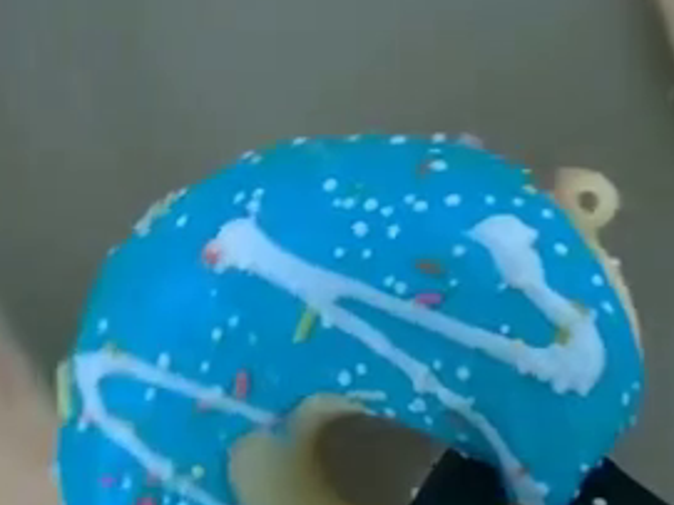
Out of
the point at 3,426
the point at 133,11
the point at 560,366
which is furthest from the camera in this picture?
the point at 3,426

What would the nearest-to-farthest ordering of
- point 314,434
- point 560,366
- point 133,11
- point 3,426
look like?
point 560,366 < point 314,434 < point 133,11 < point 3,426

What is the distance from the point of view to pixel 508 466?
0.267ft

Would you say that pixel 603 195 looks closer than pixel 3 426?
Yes

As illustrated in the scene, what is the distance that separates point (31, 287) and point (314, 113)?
5.8 centimetres

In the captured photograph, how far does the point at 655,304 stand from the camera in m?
0.117

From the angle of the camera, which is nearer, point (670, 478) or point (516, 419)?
point (516, 419)

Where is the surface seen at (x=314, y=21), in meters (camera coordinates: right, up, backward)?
(-0.003, 0.033, -0.119)

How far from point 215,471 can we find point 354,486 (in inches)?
1.25

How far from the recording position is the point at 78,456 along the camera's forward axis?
10.0 cm

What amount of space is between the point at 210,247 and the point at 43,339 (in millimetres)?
65

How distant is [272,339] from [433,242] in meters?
0.021

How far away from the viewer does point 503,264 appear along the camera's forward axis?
0.081 meters

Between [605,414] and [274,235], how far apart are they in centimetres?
4.0

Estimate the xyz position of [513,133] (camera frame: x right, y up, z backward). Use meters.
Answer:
(0.026, 0.017, -0.117)

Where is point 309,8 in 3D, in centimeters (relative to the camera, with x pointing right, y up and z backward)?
(-0.3, 3.4, -11.9)

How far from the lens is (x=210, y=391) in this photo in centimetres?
9.3

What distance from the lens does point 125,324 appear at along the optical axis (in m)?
0.096

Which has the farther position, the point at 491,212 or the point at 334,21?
the point at 334,21

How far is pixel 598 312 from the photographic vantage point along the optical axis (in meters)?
0.081

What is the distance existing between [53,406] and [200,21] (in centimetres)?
7.2

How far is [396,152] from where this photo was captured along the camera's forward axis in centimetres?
8.9

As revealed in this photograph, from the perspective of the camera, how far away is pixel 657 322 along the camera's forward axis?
0.386ft
